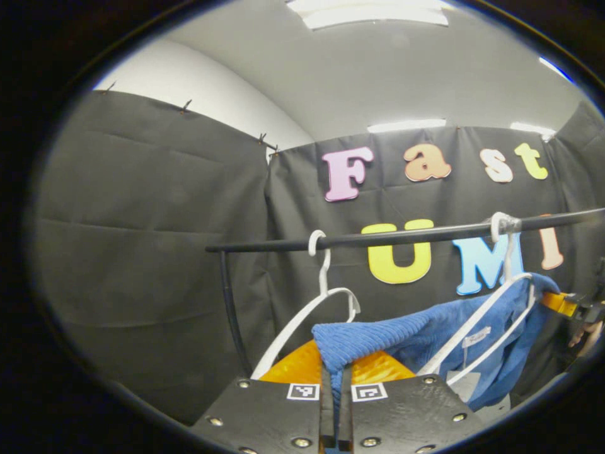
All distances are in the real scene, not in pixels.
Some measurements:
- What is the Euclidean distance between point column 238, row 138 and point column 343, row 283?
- 45.4 in
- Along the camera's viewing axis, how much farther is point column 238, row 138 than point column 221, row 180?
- Looks like 6.1 in.
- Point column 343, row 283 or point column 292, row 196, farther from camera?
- Point column 292, row 196 sits farther back.
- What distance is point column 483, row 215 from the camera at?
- The camera is 25.3 in from point column 483, row 215.
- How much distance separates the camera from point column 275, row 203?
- Estimated at 44.5 in.
